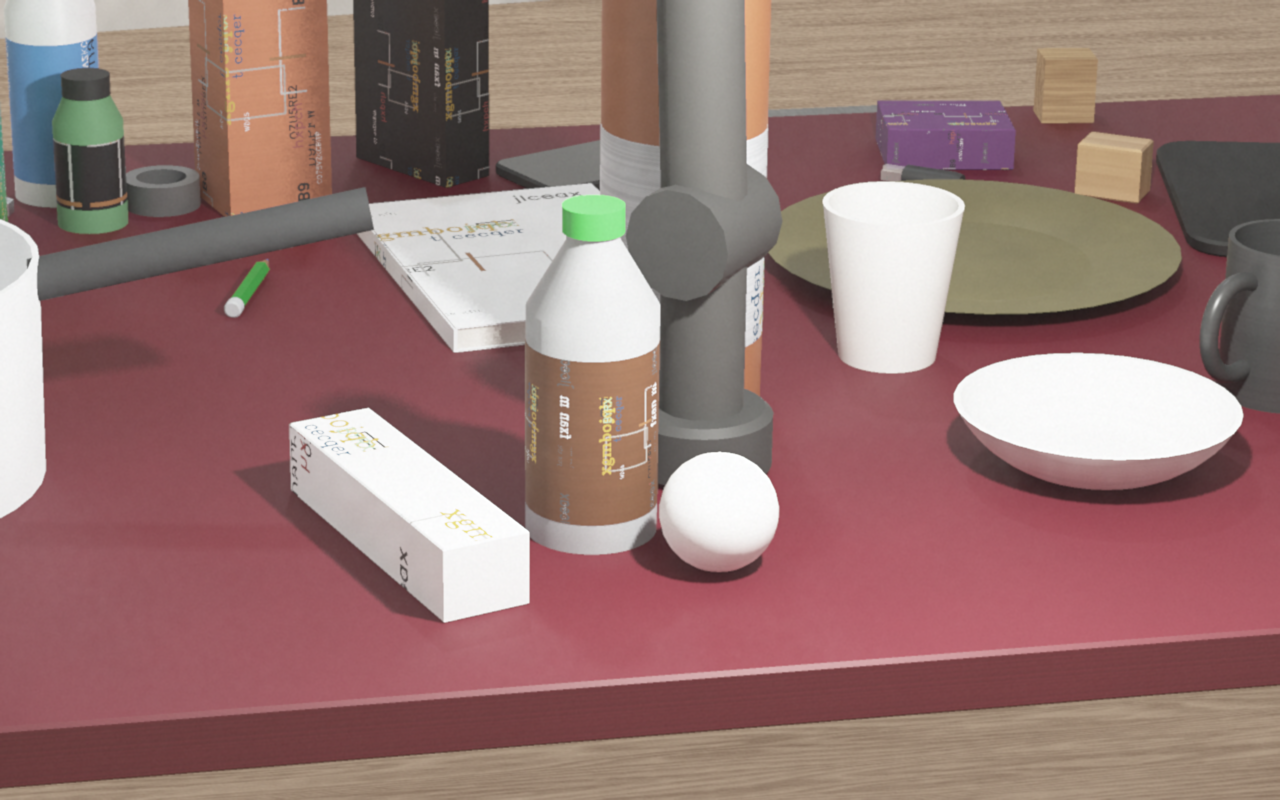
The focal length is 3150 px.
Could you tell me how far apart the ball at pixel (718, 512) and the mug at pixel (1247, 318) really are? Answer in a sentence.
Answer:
Measured in 3D, the distance from the ball at pixel (718, 512) to the mug at pixel (1247, 318) is 0.38m.
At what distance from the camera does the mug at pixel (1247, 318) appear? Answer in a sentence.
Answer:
Seen from the camera, the mug at pixel (1247, 318) lies at a depth of 1.70m.
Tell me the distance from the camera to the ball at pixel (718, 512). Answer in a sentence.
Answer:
The camera is separated from the ball at pixel (718, 512) by 1.47m.
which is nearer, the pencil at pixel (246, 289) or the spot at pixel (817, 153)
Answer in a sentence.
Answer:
Comparing the pencil at pixel (246, 289) with the spot at pixel (817, 153), the nearer to the camera is the pencil at pixel (246, 289).
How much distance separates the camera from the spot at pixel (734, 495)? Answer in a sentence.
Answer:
The spot at pixel (734, 495) has a depth from the camera of 1.47m.
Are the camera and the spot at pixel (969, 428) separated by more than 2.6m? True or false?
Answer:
false
